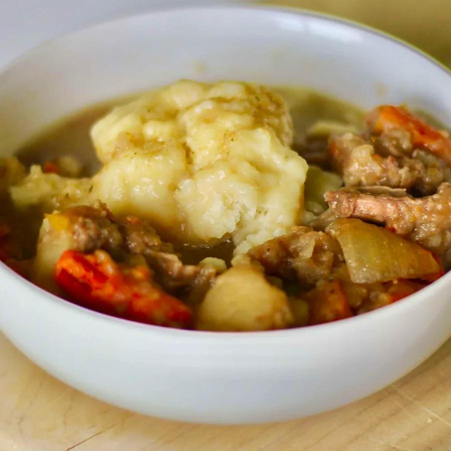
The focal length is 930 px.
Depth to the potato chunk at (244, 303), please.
It's about 25.6 cm away.
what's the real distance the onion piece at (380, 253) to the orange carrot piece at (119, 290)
About 7.5 cm.
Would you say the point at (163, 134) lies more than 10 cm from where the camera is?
yes
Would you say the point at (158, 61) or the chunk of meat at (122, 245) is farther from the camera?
The point at (158, 61) is further away.
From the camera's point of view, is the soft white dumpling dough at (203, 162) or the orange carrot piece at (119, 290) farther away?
My answer is the soft white dumpling dough.
